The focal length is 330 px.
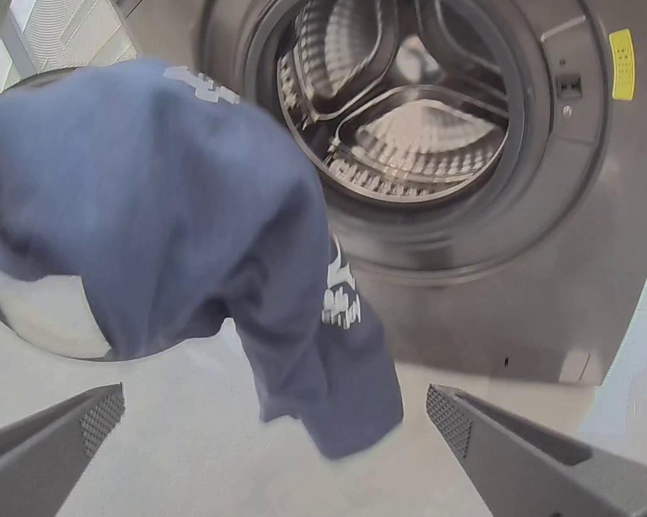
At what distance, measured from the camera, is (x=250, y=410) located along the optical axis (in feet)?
2.115

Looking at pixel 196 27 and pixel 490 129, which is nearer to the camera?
pixel 196 27

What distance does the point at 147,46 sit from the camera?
35.7 centimetres

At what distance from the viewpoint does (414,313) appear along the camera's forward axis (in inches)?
19.58

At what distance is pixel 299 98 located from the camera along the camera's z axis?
0.655 m

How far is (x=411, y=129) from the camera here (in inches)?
23.59

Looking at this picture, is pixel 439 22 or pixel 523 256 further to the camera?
pixel 439 22

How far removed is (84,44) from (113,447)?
6.624 ft

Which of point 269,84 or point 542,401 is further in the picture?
point 542,401

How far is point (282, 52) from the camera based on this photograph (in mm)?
360

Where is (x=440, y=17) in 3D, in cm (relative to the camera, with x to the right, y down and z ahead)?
(20.3, -37.6, 43.1)

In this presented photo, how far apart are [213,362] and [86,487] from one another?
442 mm

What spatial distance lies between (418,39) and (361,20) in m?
0.111

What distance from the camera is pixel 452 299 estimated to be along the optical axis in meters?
0.439

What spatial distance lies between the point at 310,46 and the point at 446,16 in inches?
10.56

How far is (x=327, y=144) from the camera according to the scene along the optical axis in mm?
681

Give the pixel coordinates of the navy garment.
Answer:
(165, 209)

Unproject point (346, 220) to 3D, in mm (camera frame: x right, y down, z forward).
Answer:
(32, -51, 445)
